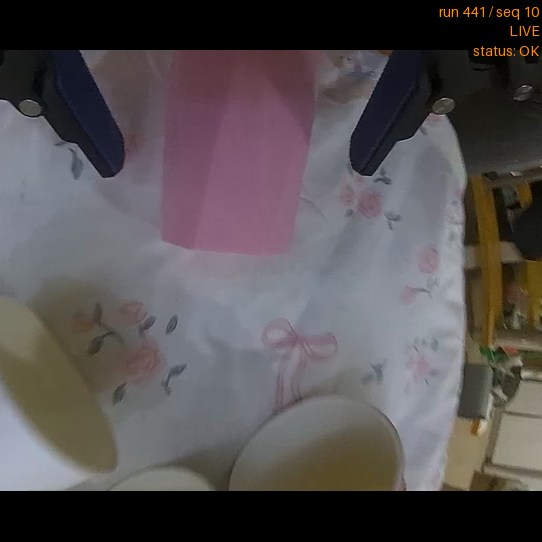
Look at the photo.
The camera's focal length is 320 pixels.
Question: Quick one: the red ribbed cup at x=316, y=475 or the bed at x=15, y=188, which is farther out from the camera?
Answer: The red ribbed cup, by depth.

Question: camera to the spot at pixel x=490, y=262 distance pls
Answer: I'd say 45.8 inches.

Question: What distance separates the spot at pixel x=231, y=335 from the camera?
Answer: About 6.1 inches from the camera.

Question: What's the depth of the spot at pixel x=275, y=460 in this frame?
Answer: The spot at pixel x=275, y=460 sits about 5.7 inches away.

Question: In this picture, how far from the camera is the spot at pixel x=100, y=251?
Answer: Around 4.8 inches.

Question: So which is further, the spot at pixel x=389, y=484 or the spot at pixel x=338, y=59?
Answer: The spot at pixel x=338, y=59 is the farther one.

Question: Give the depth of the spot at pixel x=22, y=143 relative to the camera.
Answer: Looks like 3.8 inches.

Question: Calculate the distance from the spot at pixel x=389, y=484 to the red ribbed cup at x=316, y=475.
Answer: Approximately 1.6 inches.

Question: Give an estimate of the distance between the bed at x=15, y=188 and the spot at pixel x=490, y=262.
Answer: 59.5 inches or so.

